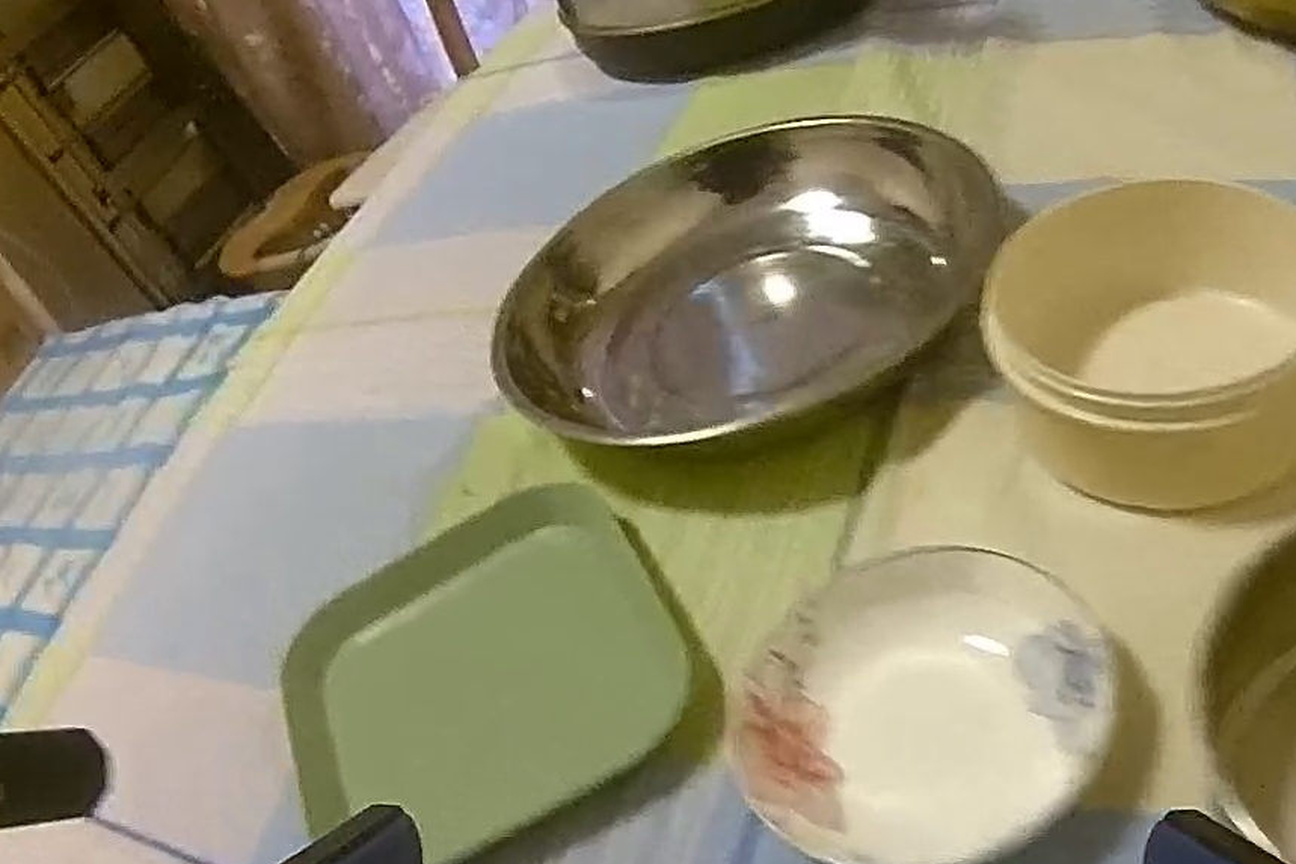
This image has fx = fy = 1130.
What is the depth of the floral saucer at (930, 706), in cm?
30.4
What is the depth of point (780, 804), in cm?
29.2
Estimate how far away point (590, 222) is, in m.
0.498
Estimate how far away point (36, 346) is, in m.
1.556
